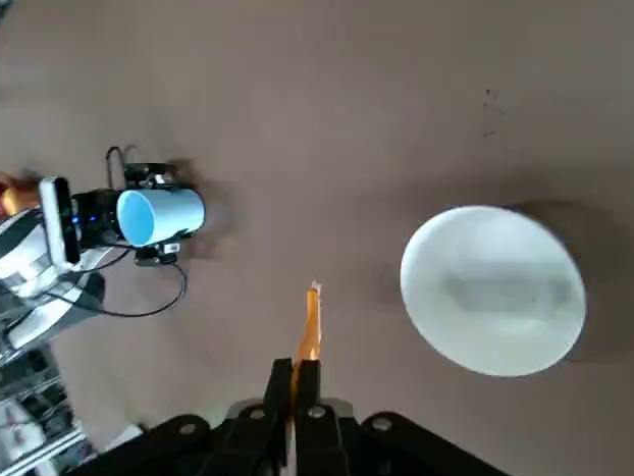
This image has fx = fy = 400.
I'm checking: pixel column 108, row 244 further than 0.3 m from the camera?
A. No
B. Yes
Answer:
B
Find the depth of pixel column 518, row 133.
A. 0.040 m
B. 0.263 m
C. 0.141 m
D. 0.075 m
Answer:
B
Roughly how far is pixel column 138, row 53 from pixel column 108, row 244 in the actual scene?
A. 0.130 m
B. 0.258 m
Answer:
B
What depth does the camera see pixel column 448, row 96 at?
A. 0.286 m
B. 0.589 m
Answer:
A
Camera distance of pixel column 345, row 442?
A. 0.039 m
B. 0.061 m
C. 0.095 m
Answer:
C
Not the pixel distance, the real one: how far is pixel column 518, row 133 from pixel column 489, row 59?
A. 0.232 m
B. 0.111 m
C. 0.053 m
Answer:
C
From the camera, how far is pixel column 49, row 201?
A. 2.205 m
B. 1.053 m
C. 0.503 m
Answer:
C
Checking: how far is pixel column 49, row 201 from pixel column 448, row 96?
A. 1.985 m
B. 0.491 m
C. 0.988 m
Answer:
B
